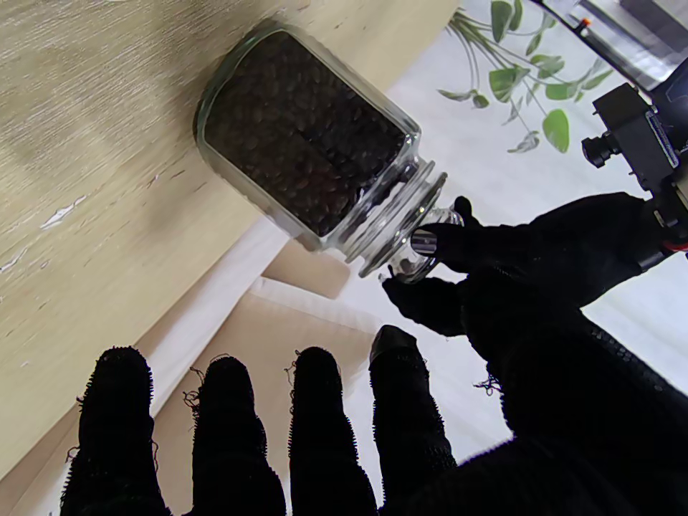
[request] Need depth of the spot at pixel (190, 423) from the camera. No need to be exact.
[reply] Looks like 51cm.
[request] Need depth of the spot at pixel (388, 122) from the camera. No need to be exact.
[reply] Looks like 24cm.
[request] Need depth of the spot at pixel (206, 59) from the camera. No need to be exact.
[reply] Looks like 22cm.
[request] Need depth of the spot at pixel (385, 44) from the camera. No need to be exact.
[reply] Looks like 53cm.
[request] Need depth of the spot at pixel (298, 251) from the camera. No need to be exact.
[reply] Looks like 64cm.
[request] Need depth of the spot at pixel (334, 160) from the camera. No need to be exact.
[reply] Looks like 23cm.
